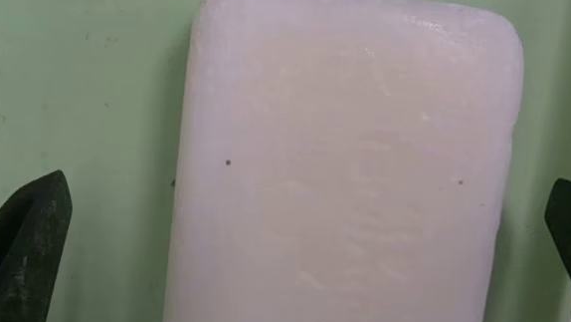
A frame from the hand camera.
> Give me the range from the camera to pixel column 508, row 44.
The depth is 11.6 cm.
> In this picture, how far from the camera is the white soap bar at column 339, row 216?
11.5 cm, roughly.
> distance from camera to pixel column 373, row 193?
It's roughly 11.5 cm from the lens.
